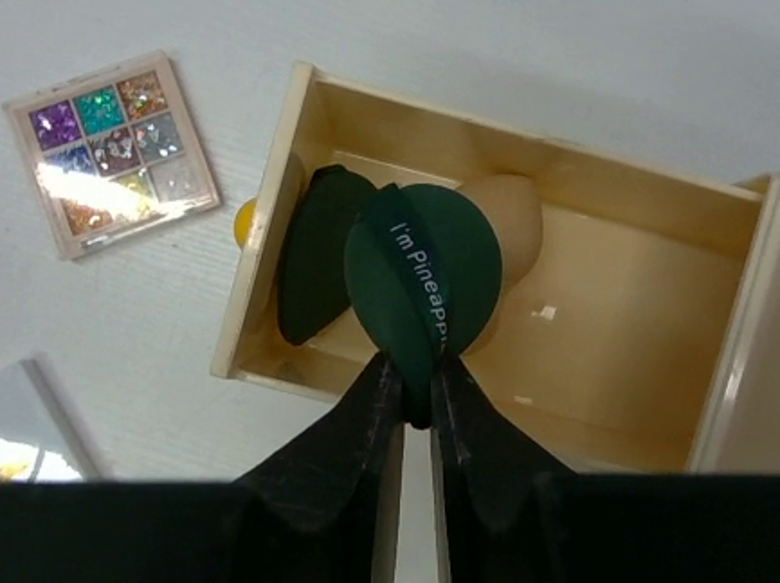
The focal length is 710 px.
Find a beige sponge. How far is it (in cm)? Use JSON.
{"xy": [508, 216], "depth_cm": 19.6}
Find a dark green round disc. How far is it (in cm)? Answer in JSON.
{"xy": [426, 279], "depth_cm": 13.7}
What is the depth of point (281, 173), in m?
0.156
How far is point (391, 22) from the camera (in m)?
0.316
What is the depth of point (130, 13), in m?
0.306
